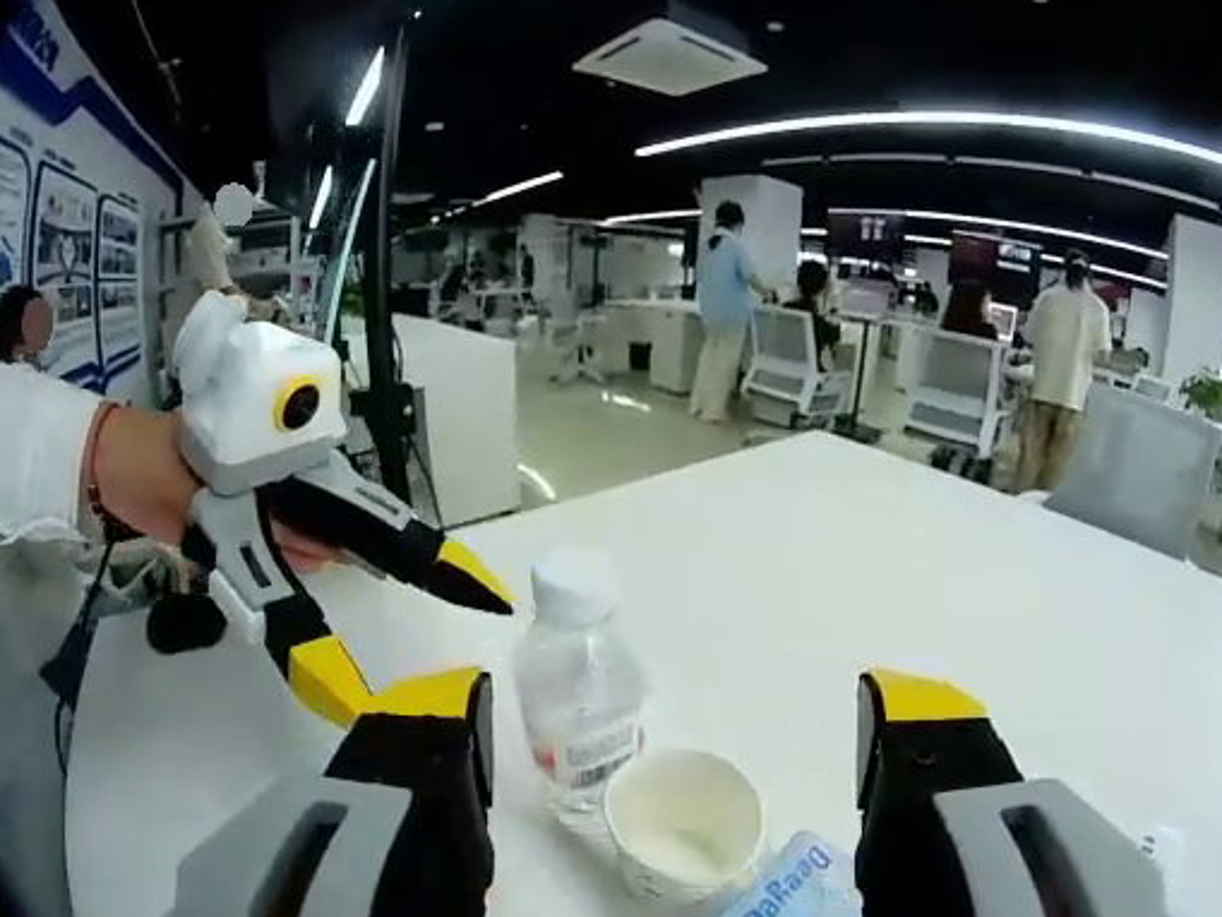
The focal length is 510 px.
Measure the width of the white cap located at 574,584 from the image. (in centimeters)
3.1 cm

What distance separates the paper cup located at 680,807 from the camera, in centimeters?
17.6 cm

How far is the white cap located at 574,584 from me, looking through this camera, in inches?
7.0 in

